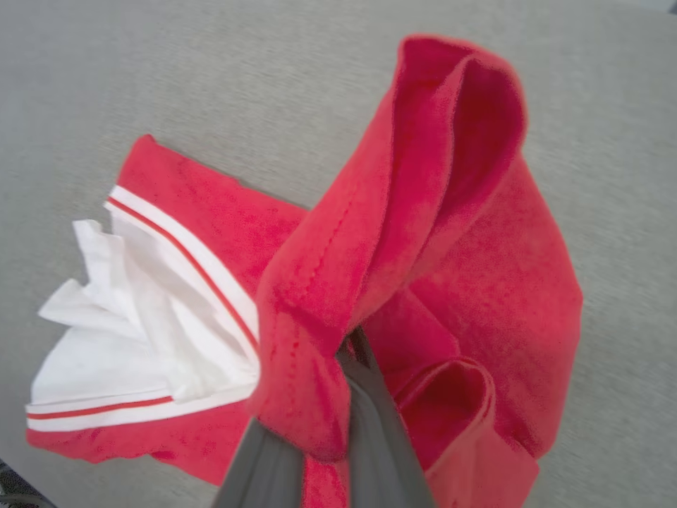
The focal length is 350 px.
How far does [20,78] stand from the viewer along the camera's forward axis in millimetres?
278

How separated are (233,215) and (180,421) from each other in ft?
0.409

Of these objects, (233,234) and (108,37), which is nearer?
(233,234)

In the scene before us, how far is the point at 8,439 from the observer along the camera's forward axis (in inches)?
8.66

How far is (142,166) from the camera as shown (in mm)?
228

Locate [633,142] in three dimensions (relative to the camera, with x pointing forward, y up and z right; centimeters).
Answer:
(21.2, 6.7, 17.8)

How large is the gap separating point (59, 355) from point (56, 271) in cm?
6.2

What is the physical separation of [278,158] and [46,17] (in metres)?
0.293

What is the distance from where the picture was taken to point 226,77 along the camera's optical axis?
24.6 centimetres

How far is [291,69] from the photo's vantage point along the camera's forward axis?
0.797ft

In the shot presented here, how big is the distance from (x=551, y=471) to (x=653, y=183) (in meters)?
0.171

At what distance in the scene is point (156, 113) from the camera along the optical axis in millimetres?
245

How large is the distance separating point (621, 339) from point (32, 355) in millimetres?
361

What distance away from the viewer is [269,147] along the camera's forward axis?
227 millimetres

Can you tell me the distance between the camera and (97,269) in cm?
20.0

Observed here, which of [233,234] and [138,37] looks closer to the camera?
[233,234]

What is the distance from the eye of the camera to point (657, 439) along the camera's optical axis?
0.172 m

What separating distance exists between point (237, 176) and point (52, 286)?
151 mm

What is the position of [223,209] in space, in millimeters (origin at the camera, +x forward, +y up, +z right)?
(216, 27, -72)

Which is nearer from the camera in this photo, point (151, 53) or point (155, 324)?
point (155, 324)

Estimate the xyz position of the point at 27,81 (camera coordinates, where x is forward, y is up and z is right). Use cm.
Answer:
(27.5, 14.8, -26.5)
